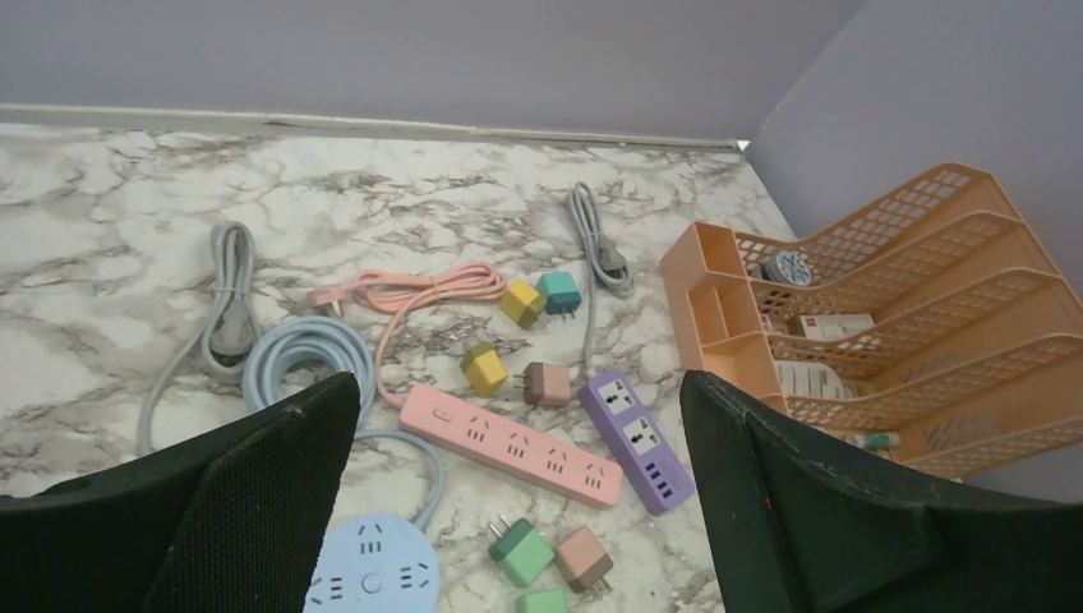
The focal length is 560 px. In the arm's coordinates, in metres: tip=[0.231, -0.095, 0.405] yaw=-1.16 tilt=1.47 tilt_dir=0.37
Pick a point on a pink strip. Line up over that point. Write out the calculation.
Pink strip: pixel (511, 447)
Where the gripper would land: (368, 580)
Error right in the image: about 0.116 m
Error up in the image: about 0.124 m
Image right, in the arm's axes = (cos(yaw), sin(yaw)) = (cos(-1.16), sin(-1.16)) = (0.399, -0.917)
Image up, in the arm's axes = (-sin(yaw), cos(yaw)) = (0.917, 0.399)
Move = error right * image right + error up * image up = 0.116 * (0.399, -0.917) + 0.124 * (0.917, 0.399) = (0.160, -0.057) m
New position = tip + move = (0.231, -0.095) + (0.160, -0.057) = (0.391, -0.152) m
Length of the move = sqrt(0.160^2 + (-0.057)^2) = 0.170 m
Already lined up (within 0.02 m)? 0.170 >= 0.02, so no
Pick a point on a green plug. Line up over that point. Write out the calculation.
Green plug: pixel (521, 552)
Where the gripper would land: (368, 580)
Error right in the image: about 0.128 m
Error up in the image: about 0.029 m
Image right, in the arm's axes = (cos(yaw), sin(yaw)) = (cos(-1.16), sin(-1.16)) = (0.399, -0.917)
Image up, in the arm's axes = (-sin(yaw), cos(yaw)) = (0.917, 0.399)
Move = error right * image right + error up * image up = 0.128 * (0.399, -0.917) + 0.029 * (0.917, 0.399) = (0.078, -0.106) m
New position = tip + move = (0.231, -0.095) + (0.078, -0.106) = (0.309, -0.201) m
Length of the move = sqrt(0.078^2 + (-0.106)^2) = 0.132 m
Already lined up (within 0.02 m)? 0.132 >= 0.02, so no
